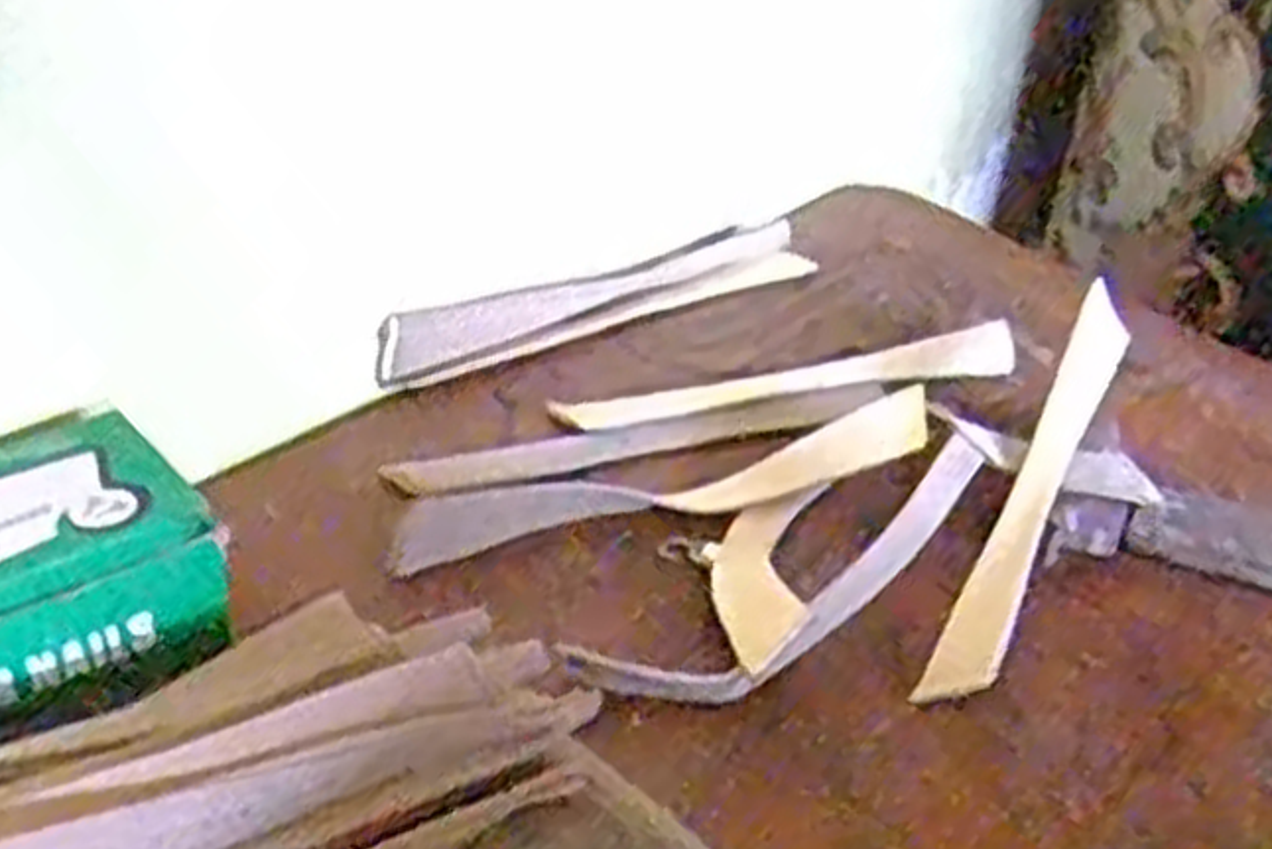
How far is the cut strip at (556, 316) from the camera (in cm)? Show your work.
Edges: (376, 353), (786, 250)
Real size ≈ 16.7 cm
Apparent size = √((786 − 376)² + (353 − 250)²) = 423 px
Focal length ≈ 1480 px
Depth = focal length × real size ÷ apparent size = 1480 × 16.7 ÷ 423 = 58.4 cm
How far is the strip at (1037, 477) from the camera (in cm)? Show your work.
Edges: (1110, 295), (935, 703)
Real size ≈ 14.6 cm
Apparent size = √((1110 − 935)² + (703 − 295)²) = 444 px
Depth = focal length × real size ÷ apparent size = 1480 × 14.6 ÷ 444 = 48.7 cm
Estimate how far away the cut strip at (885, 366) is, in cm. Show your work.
Edges: (547, 409), (1014, 345)
Real size ≈ 17.6 cm
Apparent size = √((1014 − 547)² + (409 − 345)²) = 471 px
Depth = focal length × real size ÷ apparent size = 1480 × 17.6 ÷ 471 = 55.3 cm
